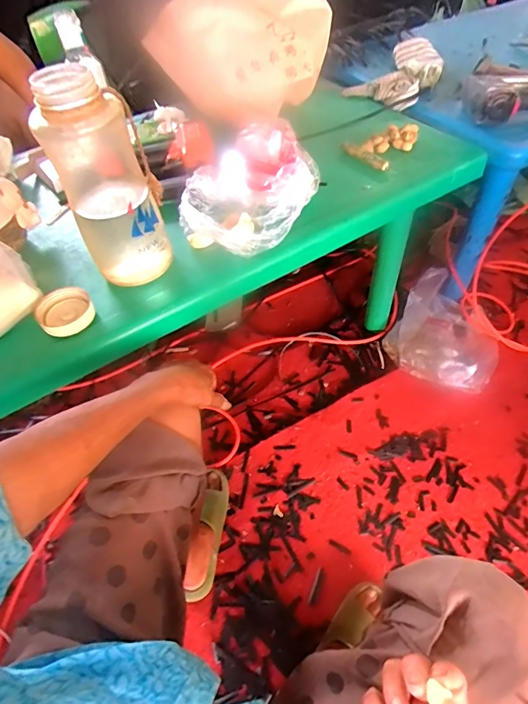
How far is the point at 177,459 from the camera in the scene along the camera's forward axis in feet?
1.570

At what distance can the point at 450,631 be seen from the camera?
350 millimetres

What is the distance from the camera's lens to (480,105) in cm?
70.3

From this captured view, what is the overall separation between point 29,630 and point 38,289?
399 millimetres

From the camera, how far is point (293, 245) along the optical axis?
1.944 feet

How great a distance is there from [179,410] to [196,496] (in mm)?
114

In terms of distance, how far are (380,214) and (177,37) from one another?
0.460 metres

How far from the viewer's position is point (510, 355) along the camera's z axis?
3.378 feet

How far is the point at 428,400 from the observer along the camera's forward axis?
962 millimetres

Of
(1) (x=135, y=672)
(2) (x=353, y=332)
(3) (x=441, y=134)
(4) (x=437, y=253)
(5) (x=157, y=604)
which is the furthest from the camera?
(4) (x=437, y=253)

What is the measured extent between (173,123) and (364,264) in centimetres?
72.3

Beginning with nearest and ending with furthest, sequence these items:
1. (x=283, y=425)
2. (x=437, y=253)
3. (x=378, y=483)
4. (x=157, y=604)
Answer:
(x=157, y=604), (x=378, y=483), (x=283, y=425), (x=437, y=253)

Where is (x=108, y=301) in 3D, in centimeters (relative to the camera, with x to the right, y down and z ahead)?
(-21.0, -6.8, 55.3)

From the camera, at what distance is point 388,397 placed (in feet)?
3.202

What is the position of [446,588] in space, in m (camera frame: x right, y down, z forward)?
(0.162, 0.209, 0.364)

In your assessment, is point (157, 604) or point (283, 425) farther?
point (283, 425)

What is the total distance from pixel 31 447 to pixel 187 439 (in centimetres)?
19.3

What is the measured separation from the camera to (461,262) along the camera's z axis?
40.10 inches

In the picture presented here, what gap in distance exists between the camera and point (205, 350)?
110.5cm

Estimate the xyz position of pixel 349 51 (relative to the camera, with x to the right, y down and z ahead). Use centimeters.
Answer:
(19.7, -69.6, 95.1)

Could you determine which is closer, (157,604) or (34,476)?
(34,476)

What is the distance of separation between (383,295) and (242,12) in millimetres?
614

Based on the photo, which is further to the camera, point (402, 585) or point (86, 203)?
point (86, 203)
